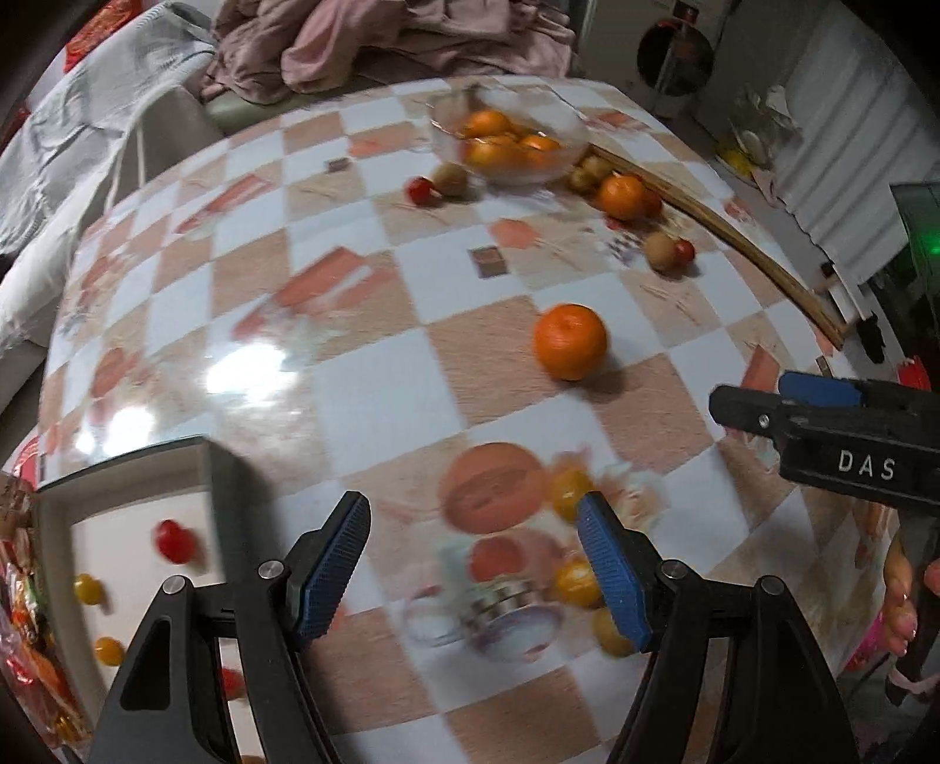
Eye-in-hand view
Q1. Tell me the distance between the camera and the speckled yellow fruit at <569, 486>. Roughly is fine.
A1. Roughly 15 centimeters

Q2. Does the orange at <569, 341> measure wider than 2 centimeters across? (yes/no)
A2. Yes

Q3. Say which is more distant from the camera: the red cherry tomato at <419, 189> or the orange at <569, 341>.
A3. The red cherry tomato

